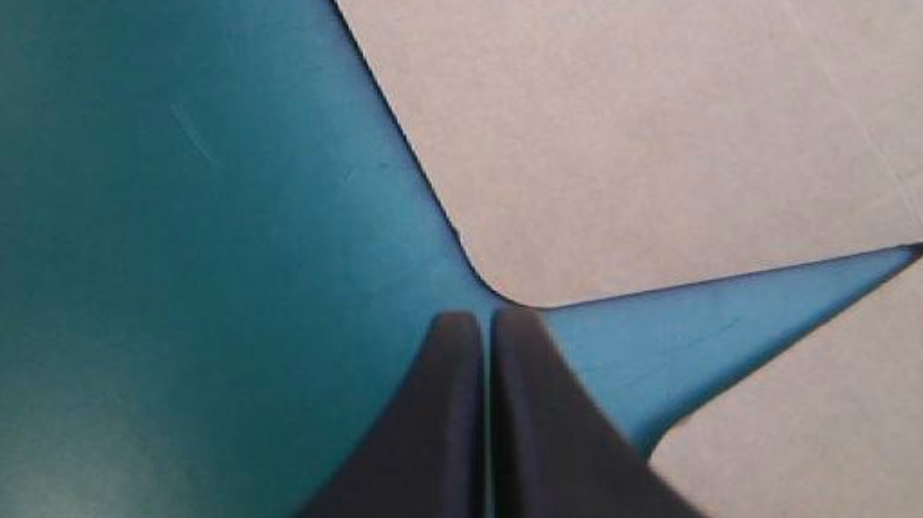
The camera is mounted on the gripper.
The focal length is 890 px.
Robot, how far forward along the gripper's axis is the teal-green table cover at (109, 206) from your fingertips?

Roughly 3.7 in ahead of the tips.

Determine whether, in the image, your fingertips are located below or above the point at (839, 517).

In the image, the fingertips are above the point at (839, 517).

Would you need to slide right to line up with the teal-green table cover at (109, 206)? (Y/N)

N

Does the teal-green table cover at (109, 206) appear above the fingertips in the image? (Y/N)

Y.

